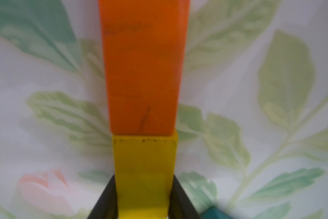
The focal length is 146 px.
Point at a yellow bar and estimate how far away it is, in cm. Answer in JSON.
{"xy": [144, 174], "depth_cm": 7.5}
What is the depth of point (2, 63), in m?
0.066
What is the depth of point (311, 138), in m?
0.086
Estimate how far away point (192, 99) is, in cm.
7.4
